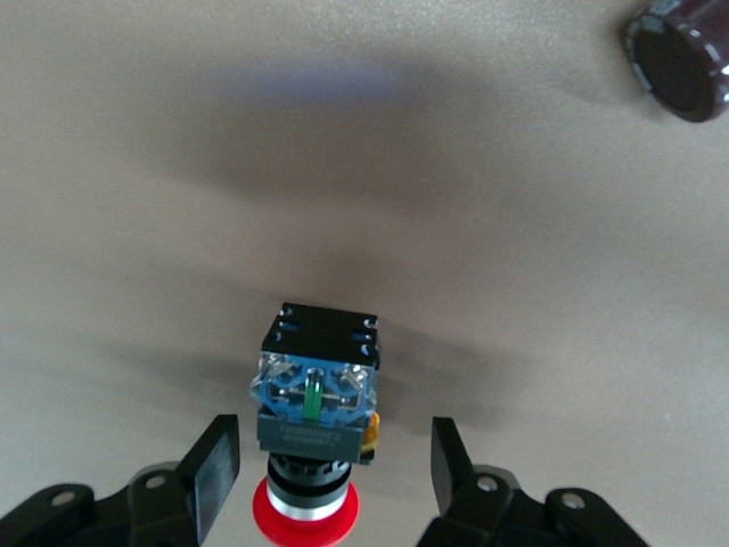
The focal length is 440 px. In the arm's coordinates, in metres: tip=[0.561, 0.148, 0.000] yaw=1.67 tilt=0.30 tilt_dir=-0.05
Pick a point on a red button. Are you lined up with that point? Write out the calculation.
Red button: pixel (314, 429)
Where the gripper would land: (338, 435)
Offset right in the image: about -0.005 m
Offset up in the image: about 0.025 m
Image right, in the arm's axes = (cos(yaw), sin(yaw)) = (cos(1.67), sin(1.67)) = (-0.099, 0.995)
Image up, in the arm's axes = (-sin(yaw), cos(yaw)) = (-0.995, -0.099)
Move = offset right * image right + offset up * image up = -0.005 * (-0.099, 0.995) + 0.025 * (-0.995, -0.099) = (-0.024, -0.007) m
Goal = tip + move = (0.561, 0.148) + (-0.024, -0.007) = (0.537, 0.141) m
Distance to move = sqrt((-0.024)^2 + (-0.007)^2) = 0.025 m
Lined up (within 0.02 m)? 0.025 >= 0.02, so no
